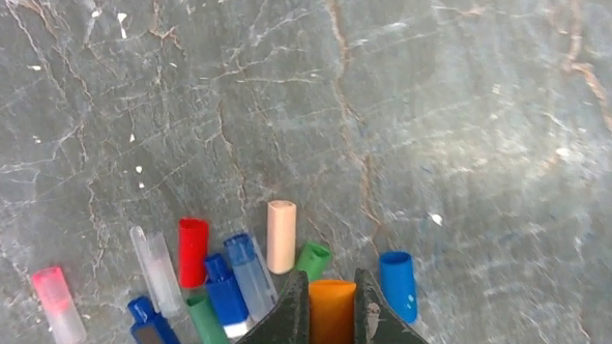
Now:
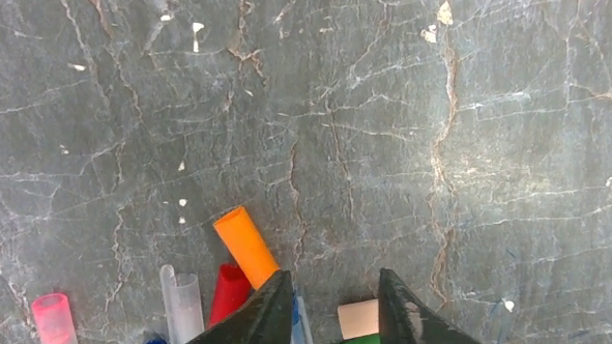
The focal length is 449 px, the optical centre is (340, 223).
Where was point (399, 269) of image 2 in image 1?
[331, 200]
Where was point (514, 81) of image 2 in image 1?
[388, 14]
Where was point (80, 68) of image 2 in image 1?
[37, 68]
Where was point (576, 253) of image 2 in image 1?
[484, 160]
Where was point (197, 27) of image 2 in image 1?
[121, 17]
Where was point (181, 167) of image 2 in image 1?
[132, 138]
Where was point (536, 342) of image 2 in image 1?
[471, 251]
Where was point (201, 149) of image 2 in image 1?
[144, 120]
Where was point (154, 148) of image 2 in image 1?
[107, 126]
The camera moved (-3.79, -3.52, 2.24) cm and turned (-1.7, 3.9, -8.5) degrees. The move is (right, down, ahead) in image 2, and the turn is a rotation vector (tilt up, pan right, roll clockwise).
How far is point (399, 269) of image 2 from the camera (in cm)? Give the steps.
In image 1: (331, 200)
Lens distortion: small
Without the rotation = (331, 200) rotated by (1.7, -3.9, 8.5) degrees = (305, 183)
Disparity in x = 305 − 399 = -94 px
Pixels from centre = 305 − 340 = -35 px
Depth = (focal length × move right − pixels from centre × move ahead) / disparity = (449 × (-3.79) − (-35) × 2.24) / (-94) = (-1701.71 − (-78.4)) / (-94) = -1623.31 / (-94) = 17.3 cm
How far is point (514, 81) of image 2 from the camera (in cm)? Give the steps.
In image 1: (388, 14)
Lens distortion: small
Without the rotation = (388, 14) rotated by (1.7, -3.9, 8.5) degrees = (389, 6)
Disparity in x = 389 − 514 = -125 px
Pixels from centre = 389 − 340 = 49 px
Depth = (focal length × move right − pixels from centre × move ahead) / disparity = (449 × (-3.79) − 49 × 2.24) / (-125) = (-1701.71 − 109.76) / (-125) = -1811.47 / (-125) = 14.5 cm
